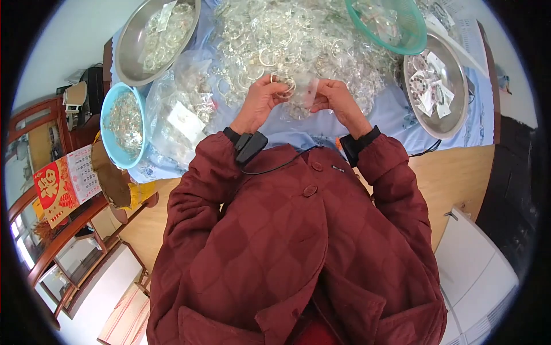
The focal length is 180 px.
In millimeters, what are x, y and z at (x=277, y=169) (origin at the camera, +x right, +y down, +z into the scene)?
(5, -4, 315)

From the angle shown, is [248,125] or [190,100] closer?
[248,125]

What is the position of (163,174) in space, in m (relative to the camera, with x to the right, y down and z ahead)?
(-0.441, 0.011, 0.602)

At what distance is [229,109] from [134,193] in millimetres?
840

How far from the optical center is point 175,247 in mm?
200

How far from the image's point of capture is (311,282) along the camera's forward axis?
109mm

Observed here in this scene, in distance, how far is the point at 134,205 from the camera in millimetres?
866

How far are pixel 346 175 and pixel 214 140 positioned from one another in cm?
26.1

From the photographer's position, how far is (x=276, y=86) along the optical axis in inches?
12.72

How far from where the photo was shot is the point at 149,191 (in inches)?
37.48

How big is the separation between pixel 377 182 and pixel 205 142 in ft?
1.089

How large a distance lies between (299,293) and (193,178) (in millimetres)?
281

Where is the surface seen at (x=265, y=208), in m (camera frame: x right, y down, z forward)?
(-0.012, 0.047, 0.224)

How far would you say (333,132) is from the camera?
0.497 m

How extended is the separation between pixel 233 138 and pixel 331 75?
0.995 feet

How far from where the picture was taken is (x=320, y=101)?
0.351 m

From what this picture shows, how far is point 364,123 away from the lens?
290mm

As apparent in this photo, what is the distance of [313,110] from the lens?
360 mm

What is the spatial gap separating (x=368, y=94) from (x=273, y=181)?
38.3 centimetres
